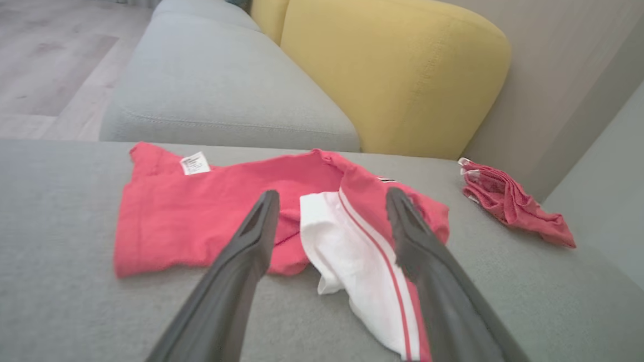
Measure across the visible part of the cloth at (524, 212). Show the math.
Physical size ≈ 21.7 cm
Endpoints: (462, 167), (571, 247)
Apparent size = √((571 - 462)² + (247 - 167)²) = 135 px
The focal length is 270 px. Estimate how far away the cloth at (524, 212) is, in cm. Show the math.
Depth = focal length × physical size / apparent size = 270 × 21.7 / 135 = 43.4 cm
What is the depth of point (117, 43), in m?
1.728
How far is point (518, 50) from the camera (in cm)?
72.1
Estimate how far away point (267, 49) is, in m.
1.118
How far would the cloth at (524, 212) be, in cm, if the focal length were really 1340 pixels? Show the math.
Depth = focal length × physical size / apparent size = 1340 × 21.7 / 135 = 215.4 cm
